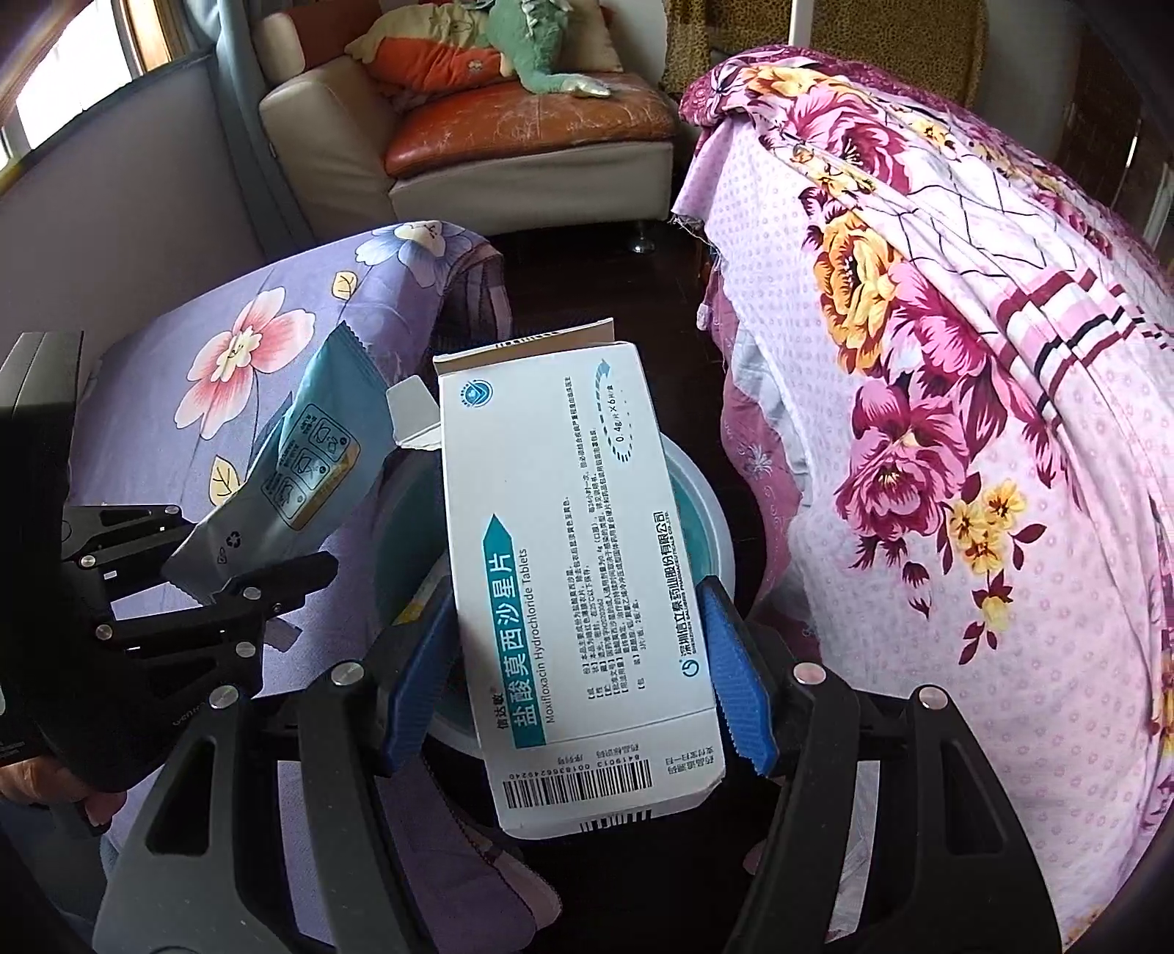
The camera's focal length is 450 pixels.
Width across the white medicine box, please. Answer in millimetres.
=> 59
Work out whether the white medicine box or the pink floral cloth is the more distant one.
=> pink floral cloth
